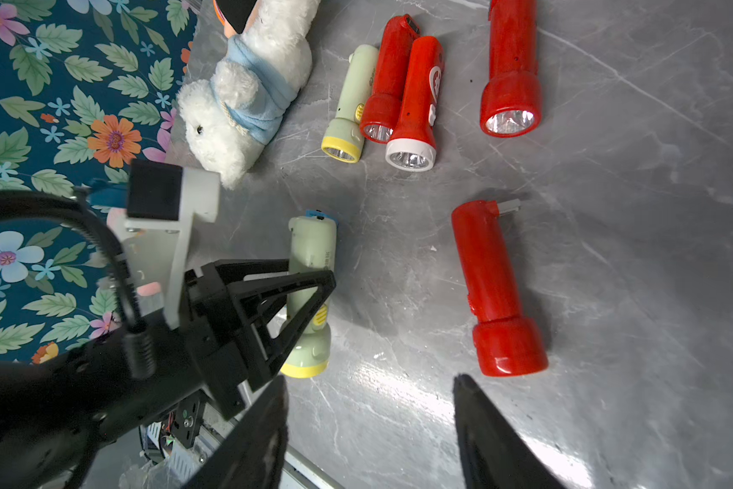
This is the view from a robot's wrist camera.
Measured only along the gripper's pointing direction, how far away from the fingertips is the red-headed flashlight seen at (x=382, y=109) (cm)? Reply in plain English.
Only counting the approach direction, the red-headed flashlight seen at (x=382, y=109) is forward of the fingertip plane by 23.9 centimetres.
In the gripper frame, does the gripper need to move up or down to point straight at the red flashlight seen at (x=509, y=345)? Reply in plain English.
For pointing at the red flashlight seen at (x=509, y=345), the required vertical shift in the gripper frame is down.
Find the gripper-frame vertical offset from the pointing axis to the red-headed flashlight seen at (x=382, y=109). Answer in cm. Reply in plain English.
The up/down offset of the red-headed flashlight seen at (x=382, y=109) from the tool axis, in the end effector's frame, is 6.1 centimetres up.
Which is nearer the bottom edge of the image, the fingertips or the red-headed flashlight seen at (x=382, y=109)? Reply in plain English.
The fingertips are closer to the bottom edge than the red-headed flashlight seen at (x=382, y=109).
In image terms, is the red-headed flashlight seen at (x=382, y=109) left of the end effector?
Nope
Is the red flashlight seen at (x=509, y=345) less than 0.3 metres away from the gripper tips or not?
Yep
